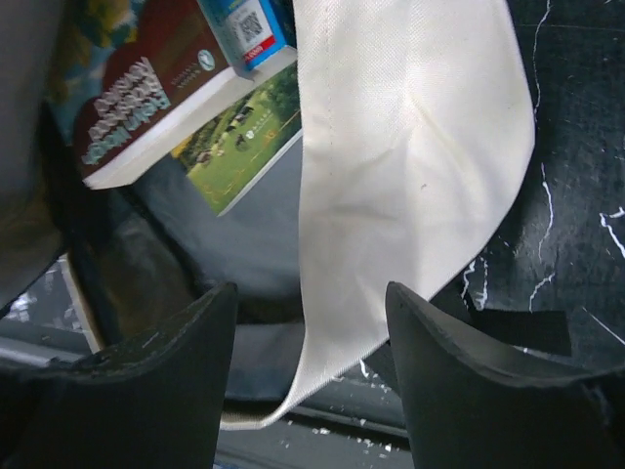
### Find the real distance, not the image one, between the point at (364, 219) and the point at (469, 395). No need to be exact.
Roughly 125 mm.

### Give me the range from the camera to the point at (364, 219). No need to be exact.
Roughly 190 mm.

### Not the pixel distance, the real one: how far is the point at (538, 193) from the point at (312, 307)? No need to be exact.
Roughly 139 mm.

